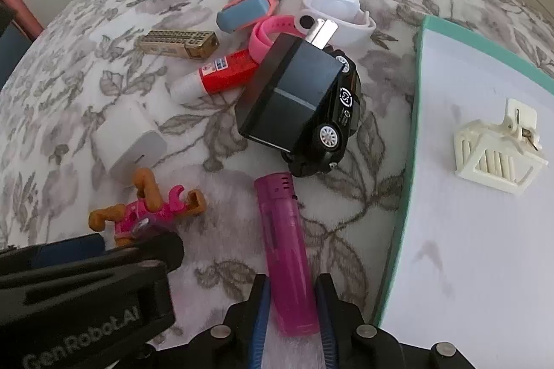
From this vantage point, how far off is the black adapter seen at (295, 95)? around 10.5 centimetres
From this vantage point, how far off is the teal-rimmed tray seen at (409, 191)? around 10.3 centimetres
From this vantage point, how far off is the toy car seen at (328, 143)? around 11.4 centimetres
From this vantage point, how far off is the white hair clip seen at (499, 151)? around 10.0 centimetres
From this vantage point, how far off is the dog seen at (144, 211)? around 11.8 centimetres
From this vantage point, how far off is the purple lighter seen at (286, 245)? around 12.2 centimetres
